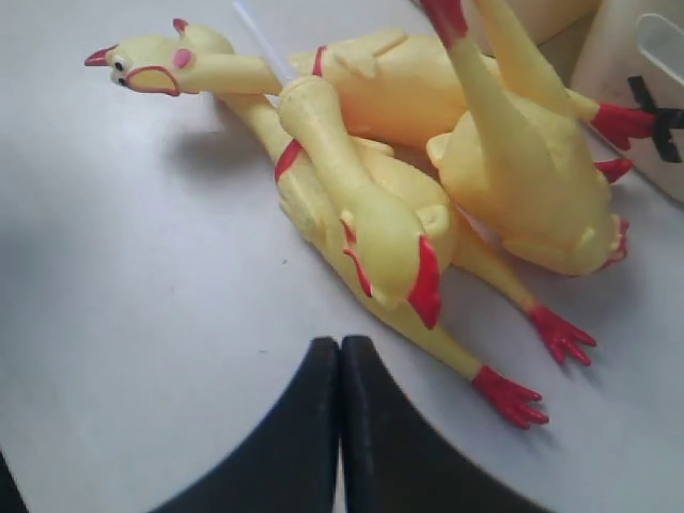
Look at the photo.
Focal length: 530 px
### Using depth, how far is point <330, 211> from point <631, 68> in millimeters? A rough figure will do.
Around 206 mm, point to point.

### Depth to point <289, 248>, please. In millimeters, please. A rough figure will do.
371 mm.

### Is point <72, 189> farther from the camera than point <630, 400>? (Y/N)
Y.

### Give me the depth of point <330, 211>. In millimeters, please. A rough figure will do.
I'd say 315 mm.

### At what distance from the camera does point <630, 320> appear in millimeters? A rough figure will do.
340 mm, roughly.

